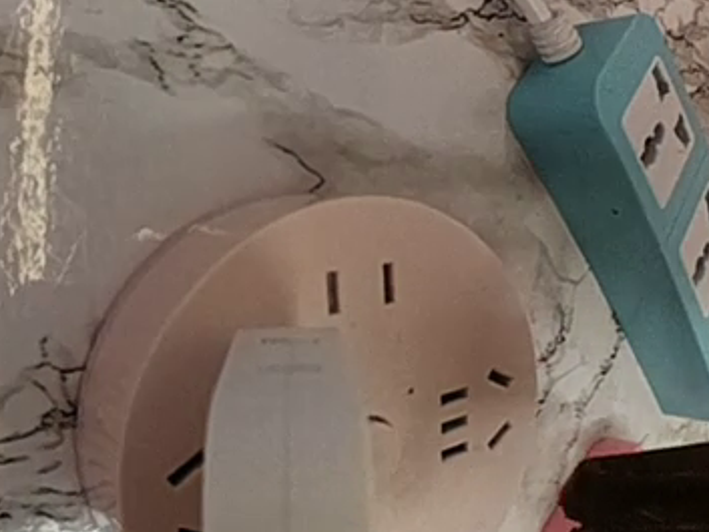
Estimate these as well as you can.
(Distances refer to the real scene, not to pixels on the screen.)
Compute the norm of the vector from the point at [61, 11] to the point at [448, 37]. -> About 10.1 centimeters, straight-line.
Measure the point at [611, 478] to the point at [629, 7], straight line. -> Roughly 18.8 centimeters.
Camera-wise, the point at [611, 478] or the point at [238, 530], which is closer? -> The point at [238, 530] is nearer.
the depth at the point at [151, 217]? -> That's 13.1 centimeters.
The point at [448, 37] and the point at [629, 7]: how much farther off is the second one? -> About 5.3 centimeters.
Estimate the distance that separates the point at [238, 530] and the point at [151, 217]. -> roughly 8.5 centimeters
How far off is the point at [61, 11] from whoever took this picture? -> Roughly 11.6 centimeters.
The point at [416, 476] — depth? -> Roughly 13.5 centimeters.
